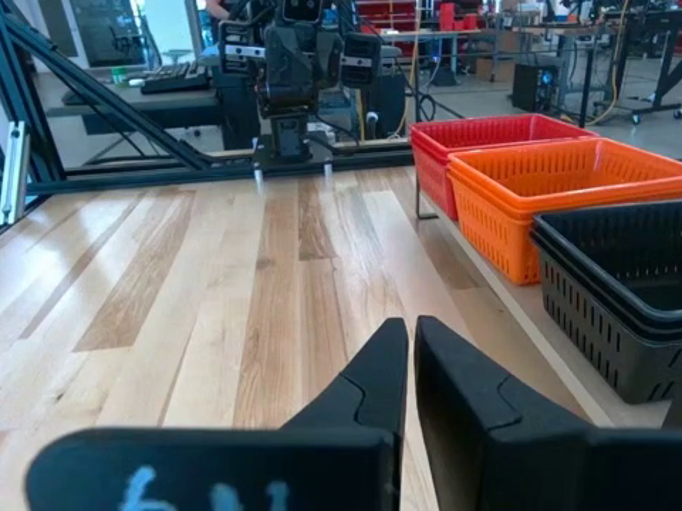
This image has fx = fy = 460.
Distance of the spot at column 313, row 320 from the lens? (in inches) The depth is 15.9in.
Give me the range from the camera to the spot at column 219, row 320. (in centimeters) The camera is 41.2cm from the spot at column 219, row 320.
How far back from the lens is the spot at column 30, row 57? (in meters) Around 0.722m.
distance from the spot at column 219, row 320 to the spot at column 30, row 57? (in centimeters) 60.0cm or so.
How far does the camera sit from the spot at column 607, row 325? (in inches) 9.4in.
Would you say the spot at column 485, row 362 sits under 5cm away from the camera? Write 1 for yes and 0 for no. 0
